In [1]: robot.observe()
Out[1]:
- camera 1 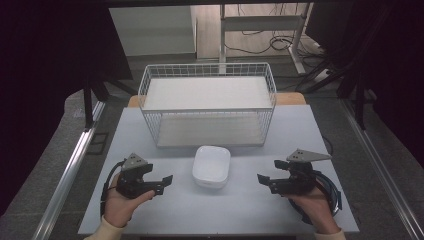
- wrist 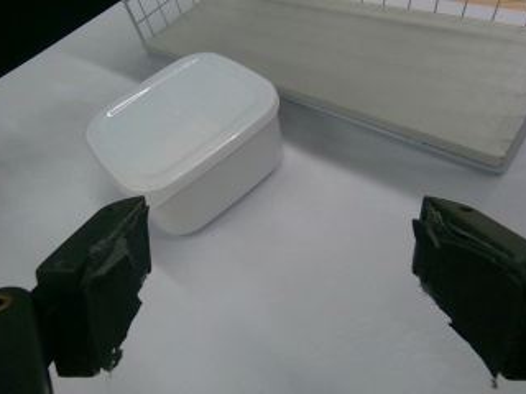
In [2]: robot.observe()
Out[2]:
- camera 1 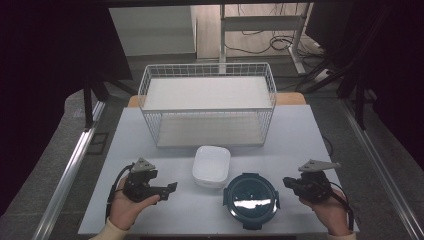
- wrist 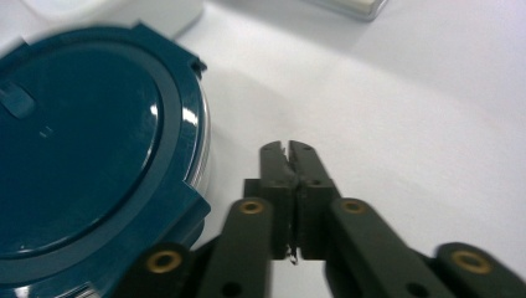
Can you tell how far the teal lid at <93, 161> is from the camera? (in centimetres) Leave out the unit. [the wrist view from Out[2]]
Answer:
11.8
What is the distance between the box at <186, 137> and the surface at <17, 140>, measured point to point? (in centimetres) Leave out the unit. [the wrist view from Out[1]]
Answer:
26.4
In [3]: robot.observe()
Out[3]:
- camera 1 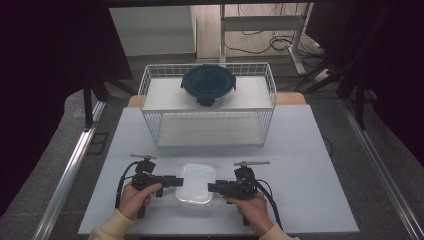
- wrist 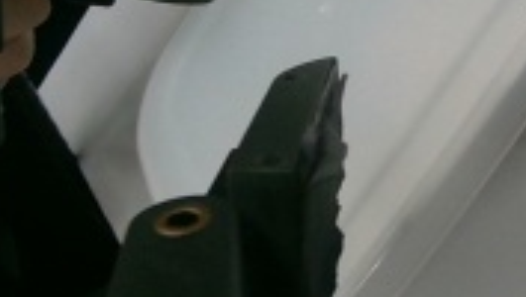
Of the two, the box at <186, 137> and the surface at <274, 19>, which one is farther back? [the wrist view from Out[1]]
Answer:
surface at <274, 19>
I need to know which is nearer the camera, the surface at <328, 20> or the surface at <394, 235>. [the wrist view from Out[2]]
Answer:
surface at <394, 235>
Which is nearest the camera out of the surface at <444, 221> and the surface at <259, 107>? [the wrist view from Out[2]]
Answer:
surface at <444, 221>
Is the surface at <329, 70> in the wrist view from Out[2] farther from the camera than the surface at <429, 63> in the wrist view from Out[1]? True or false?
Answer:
False
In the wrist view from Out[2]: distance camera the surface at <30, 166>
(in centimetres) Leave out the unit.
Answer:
12.0
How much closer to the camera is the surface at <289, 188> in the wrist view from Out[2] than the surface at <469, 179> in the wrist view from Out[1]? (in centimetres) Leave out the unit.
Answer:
16.4
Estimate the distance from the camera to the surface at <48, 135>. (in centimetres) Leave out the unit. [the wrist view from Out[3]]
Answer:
42.8
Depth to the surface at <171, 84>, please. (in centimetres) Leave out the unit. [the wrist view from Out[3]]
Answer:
18.4
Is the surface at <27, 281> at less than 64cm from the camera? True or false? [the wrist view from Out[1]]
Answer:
True
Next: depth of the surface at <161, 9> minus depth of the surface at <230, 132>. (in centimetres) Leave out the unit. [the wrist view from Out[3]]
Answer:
21.9
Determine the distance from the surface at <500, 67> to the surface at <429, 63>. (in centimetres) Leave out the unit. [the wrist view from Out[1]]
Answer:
5.1
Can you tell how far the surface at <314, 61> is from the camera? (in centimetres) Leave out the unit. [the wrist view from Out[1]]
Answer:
33.5
